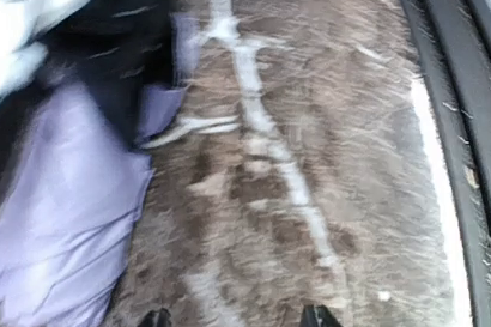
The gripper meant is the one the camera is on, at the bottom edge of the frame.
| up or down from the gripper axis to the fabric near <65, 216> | down |
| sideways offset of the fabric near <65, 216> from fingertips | left: 0.08 metres |
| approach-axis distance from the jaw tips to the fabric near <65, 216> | 0.07 metres |
